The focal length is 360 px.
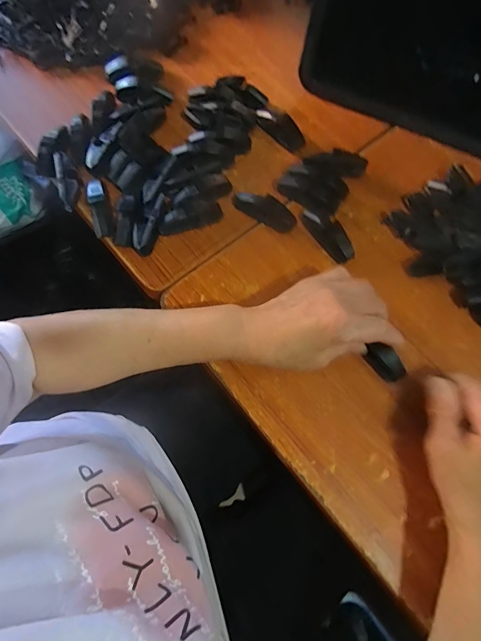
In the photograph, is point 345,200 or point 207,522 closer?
point 345,200

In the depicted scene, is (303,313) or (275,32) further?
(275,32)

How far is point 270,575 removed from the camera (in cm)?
67.7

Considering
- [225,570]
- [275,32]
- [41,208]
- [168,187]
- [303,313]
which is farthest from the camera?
[41,208]

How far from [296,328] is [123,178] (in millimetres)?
268

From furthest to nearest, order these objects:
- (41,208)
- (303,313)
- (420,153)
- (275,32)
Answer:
1. (41,208)
2. (275,32)
3. (420,153)
4. (303,313)

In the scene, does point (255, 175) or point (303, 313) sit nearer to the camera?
point (303, 313)

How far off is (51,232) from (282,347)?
2.073 ft

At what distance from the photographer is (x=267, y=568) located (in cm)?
68.5

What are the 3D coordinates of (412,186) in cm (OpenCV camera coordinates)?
(20.5, -15.9, 45.4)

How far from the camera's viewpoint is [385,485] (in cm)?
33.2

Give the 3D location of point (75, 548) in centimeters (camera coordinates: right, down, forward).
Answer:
(-10.7, 14.8, 22.3)

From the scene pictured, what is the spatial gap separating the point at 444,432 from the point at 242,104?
0.428 m

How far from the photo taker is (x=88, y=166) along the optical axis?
410 millimetres

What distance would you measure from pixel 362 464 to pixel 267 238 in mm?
250

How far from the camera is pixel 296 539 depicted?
0.698 metres

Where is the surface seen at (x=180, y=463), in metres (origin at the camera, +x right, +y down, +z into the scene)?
(-0.130, 0.307, 0.756)

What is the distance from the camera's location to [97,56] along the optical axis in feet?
1.574

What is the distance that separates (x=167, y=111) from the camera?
46.8 cm

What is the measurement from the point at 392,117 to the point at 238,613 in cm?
86.6

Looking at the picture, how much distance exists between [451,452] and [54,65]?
0.633 m

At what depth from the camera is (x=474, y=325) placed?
0.397 meters

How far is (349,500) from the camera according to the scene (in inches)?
12.85
